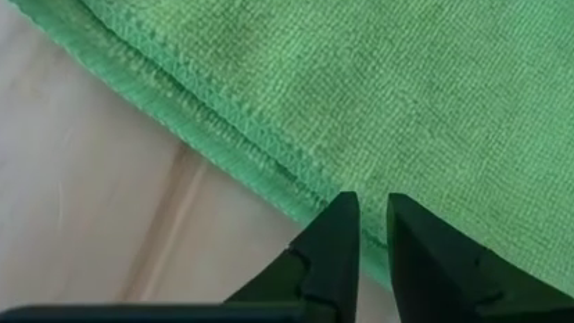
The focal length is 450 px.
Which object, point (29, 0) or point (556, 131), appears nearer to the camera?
point (29, 0)

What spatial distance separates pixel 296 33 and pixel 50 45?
6.4cm

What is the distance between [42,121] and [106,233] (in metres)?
0.03

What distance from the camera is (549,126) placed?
0.445 ft

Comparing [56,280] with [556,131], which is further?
[556,131]

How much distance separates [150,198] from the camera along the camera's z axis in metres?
0.12

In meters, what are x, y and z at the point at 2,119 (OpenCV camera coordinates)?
(-0.070, -0.010, 0.117)

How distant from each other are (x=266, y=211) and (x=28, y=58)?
0.07 m

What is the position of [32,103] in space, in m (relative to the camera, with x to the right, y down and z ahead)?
(-0.063, -0.015, 0.118)

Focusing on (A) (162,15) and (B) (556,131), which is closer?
(A) (162,15)

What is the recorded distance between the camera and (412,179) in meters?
0.12

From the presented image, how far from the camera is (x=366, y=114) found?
0.405ft

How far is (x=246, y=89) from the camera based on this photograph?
0.386ft

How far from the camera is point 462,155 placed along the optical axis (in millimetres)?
128

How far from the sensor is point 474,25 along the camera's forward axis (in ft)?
0.44

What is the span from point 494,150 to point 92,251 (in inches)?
4.50

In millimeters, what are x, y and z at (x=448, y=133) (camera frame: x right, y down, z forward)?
(48, -8, 128)

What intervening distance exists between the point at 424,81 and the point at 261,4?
5.2cm

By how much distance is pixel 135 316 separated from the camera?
3.7 cm

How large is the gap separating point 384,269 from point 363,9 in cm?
7.4

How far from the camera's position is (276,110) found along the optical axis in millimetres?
119
